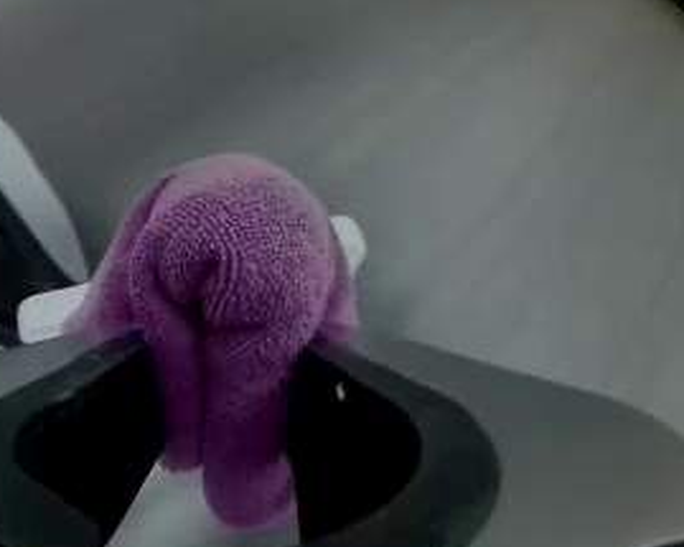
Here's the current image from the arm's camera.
Input: Which of the cloth near (217, 263) and the surface at (550, 19) is at the front, depth-wise?
Output: cloth near (217, 263)
Input: For my depth test, please say which of the surface at (133, 108) and the surface at (385, 8) is the farther object.
Output: surface at (385, 8)
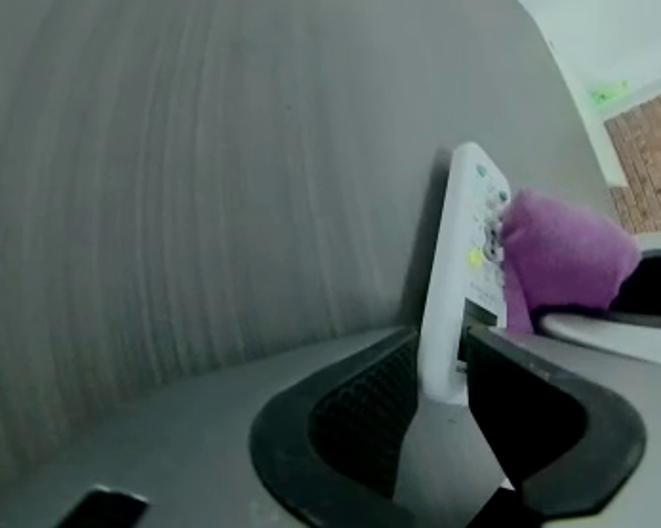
Input: Which of the surface at (517, 170) and the cloth near (564, 250) is at the front, depth-wise?
Output: cloth near (564, 250)
Input: For my depth test, please say which of the white remote control near (463, 258) and the surface at (559, 35) is the farther object.
Output: surface at (559, 35)
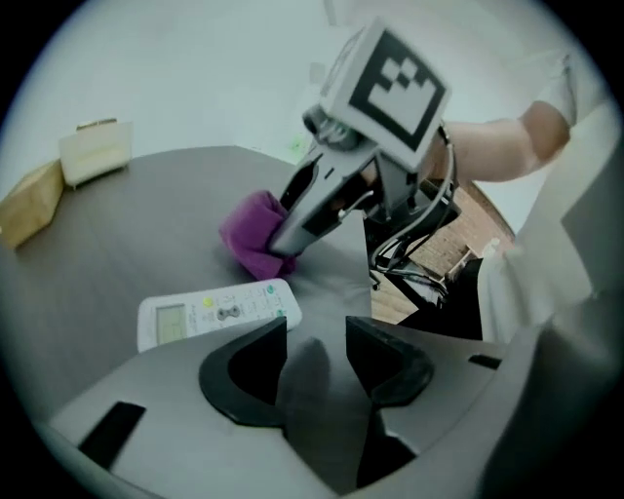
Input: Which of the white remote control near (215, 313) and the surface at (191, 191) is at the front, depth-wise?
Output: white remote control near (215, 313)
Input: For my depth test, please say which of the bunched purple cloth near (250, 228) and the surface at (409, 183) is the farther object.
Output: bunched purple cloth near (250, 228)
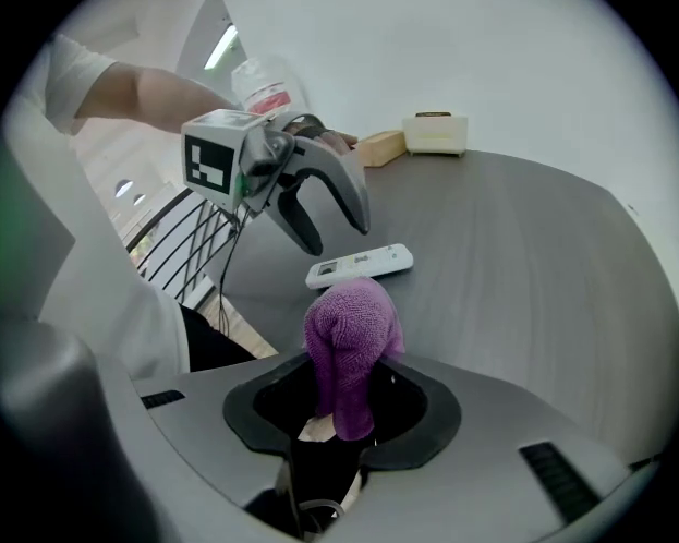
Input: Which of the surface at (434, 273) and the cloth near (353, 340) is at the front, depth-wise?
Output: cloth near (353, 340)
Input: For my depth test, please say which of the remote near (360, 263) and the surface at (263, 220) is the farther object.
Output: surface at (263, 220)
